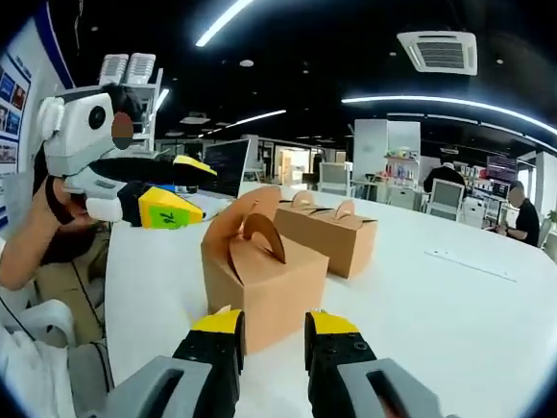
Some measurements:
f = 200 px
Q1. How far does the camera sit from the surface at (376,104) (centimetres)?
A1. Approx. 397.3 cm

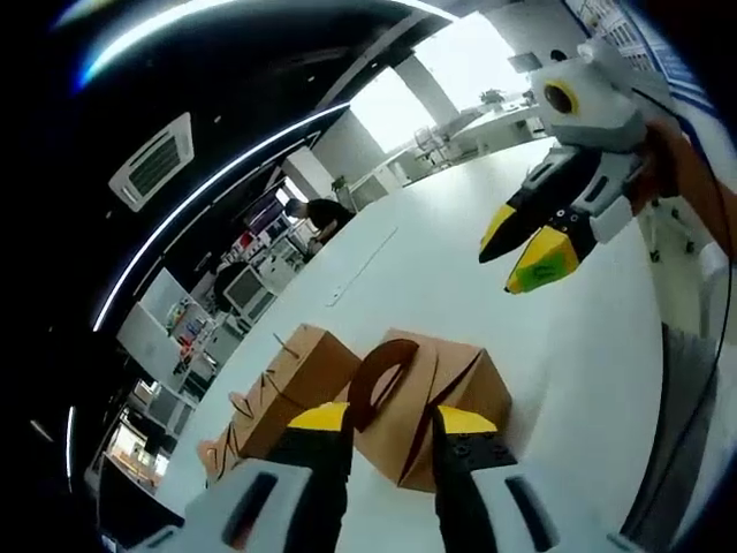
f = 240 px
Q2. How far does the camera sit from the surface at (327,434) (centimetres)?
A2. Approx. 8.1 cm

